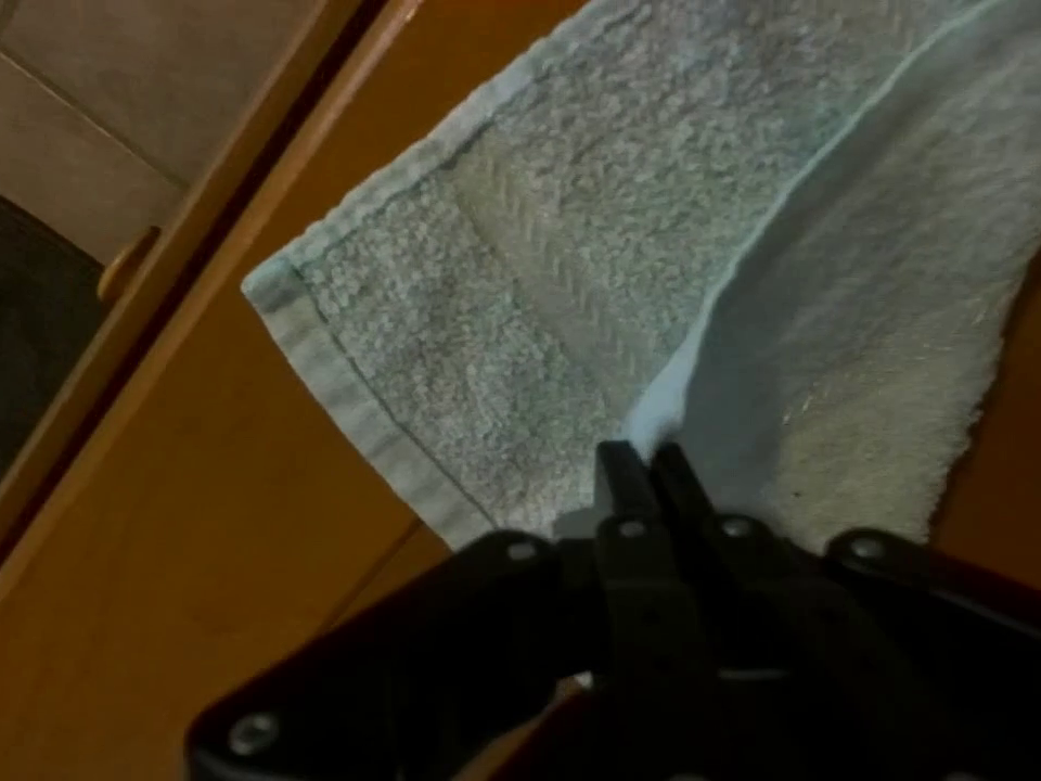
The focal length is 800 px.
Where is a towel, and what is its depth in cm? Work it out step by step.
Pixel: (702, 250)
Endpoints: (249, 274), (1026, 274)
Size in pixels = 1026 - 249 = 777 px
Physical size ~ 19.4 cm
Depth = focal length * physical size / size in pixels = 800 * 19.4 / 777 = 20.0 cm
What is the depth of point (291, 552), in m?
0.234
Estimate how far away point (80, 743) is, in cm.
26.3
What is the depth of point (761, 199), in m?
0.191
